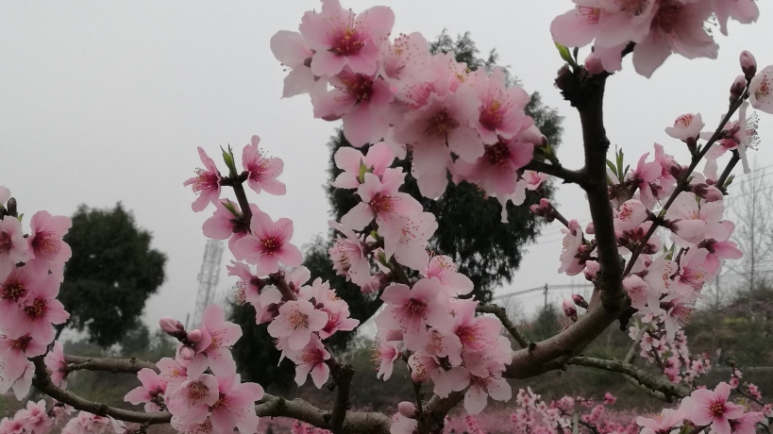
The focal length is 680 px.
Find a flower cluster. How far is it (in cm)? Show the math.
Location: (410, 99)
Edges: (278, 32), (531, 185)
Size in pixels = sqrt((531 - 278)**2 + (185 - 32)**2) = 296 px
True size ~ 11.1 cm
Distance = focal length * true size / size in pixels = 680 * 11.1 / 296 = 25.5 cm
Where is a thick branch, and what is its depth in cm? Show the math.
Location: (596, 176)
Edges: (580, 67), (615, 314)
Size in pixels = sqrt((615 - 580)**2 + (314 - 67)**2) = 249 px
True size ~ 9.0 cm
Distance = focal length * true size / size in pixels = 680 * 9.0 / 249 = 24.6 cm
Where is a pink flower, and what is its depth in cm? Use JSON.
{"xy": [608, 0], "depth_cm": 23.1}
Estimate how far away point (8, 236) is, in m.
0.359
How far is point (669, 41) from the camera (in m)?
0.232
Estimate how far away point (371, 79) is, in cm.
25.4
